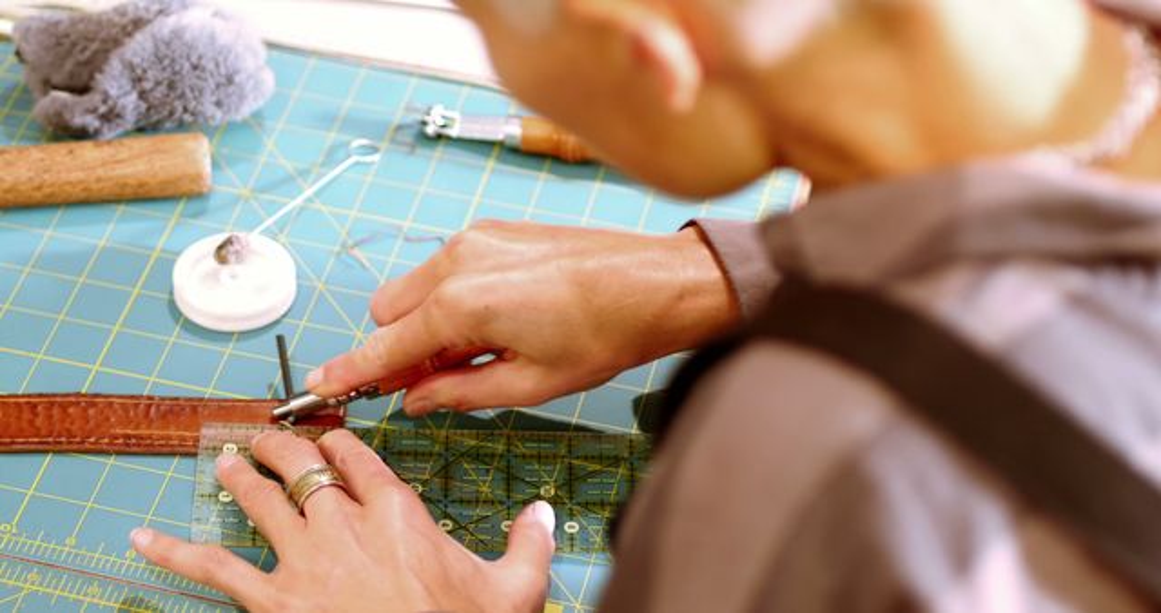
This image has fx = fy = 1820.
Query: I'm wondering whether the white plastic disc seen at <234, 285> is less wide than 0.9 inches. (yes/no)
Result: No.
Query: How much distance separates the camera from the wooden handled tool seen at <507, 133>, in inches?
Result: 35.3 inches.
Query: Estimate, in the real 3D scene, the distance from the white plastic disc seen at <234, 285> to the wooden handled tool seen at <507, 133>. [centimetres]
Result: 16.0 centimetres.
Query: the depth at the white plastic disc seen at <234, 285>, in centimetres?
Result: 82.4 centimetres.
